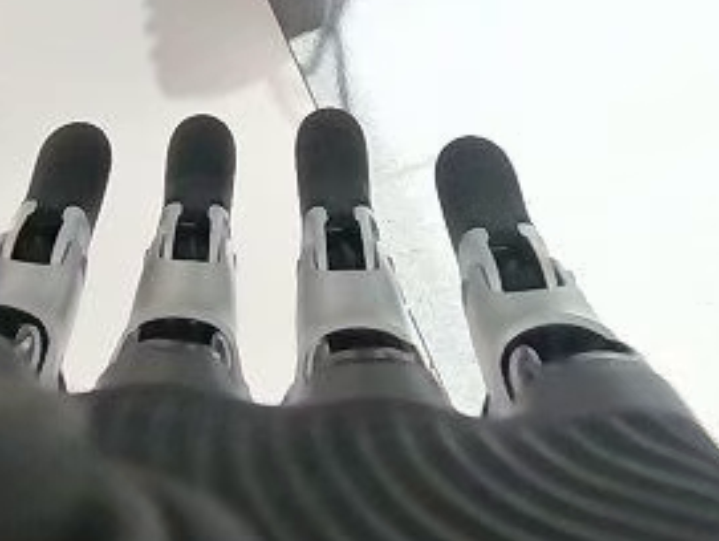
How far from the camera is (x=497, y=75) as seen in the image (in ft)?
1.75

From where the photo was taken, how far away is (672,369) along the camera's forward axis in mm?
583

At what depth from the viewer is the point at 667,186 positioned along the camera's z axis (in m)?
0.55

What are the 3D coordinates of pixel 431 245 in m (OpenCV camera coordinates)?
(0.047, -0.019, 0.563)

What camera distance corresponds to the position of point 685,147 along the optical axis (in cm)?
53.9

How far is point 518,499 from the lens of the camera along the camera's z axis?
0.07 meters

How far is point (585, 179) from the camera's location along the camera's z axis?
55.0 centimetres

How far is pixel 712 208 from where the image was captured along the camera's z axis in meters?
0.55

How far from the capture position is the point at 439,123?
54.5cm

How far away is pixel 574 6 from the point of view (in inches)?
20.31
